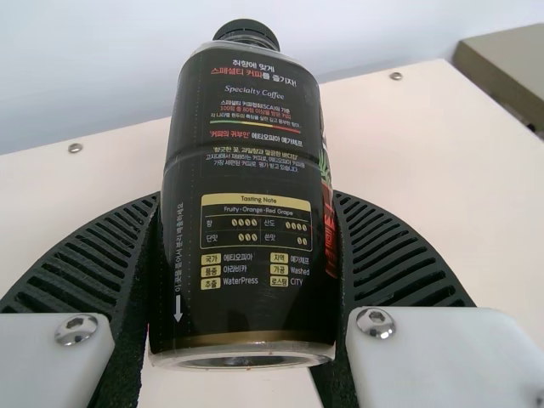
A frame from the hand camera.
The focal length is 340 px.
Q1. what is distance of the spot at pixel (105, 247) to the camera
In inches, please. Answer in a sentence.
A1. It's 3.5 inches away.

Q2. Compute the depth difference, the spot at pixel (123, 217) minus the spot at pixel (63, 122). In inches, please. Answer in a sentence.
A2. Depth difference is -12.1 inches.

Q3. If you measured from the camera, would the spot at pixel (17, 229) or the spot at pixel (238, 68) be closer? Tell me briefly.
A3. Should be the spot at pixel (238, 68).

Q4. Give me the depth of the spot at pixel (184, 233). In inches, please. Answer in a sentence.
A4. The depth is 3.6 inches.

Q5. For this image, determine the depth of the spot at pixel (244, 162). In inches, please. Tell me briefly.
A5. Somewhere near 3.8 inches.

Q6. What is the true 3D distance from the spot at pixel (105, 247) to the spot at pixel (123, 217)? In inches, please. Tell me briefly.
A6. Close to 0.6 inches.

